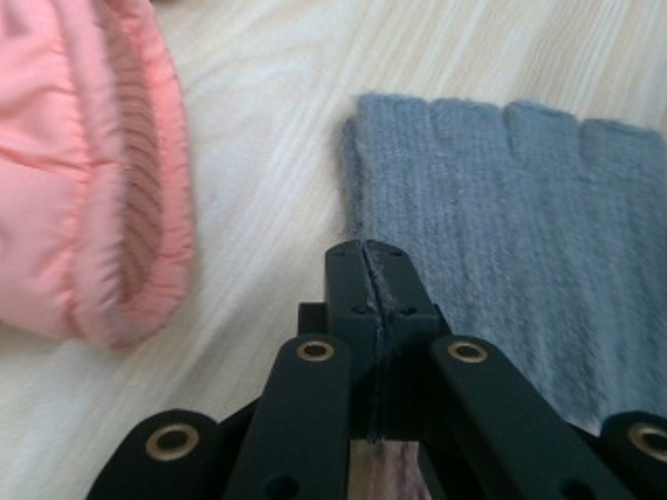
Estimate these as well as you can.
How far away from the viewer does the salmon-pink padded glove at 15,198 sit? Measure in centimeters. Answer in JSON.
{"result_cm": 8.0}
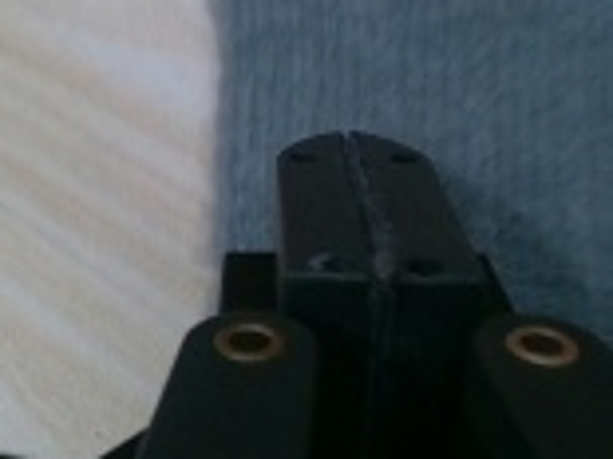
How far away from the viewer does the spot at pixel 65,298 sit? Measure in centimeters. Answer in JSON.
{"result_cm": 12.7}
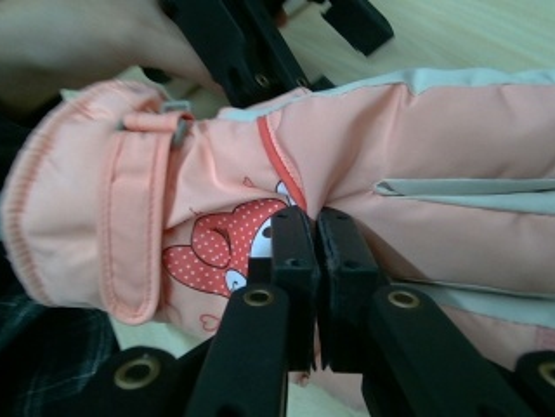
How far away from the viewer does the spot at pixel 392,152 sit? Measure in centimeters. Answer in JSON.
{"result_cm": 10.2}
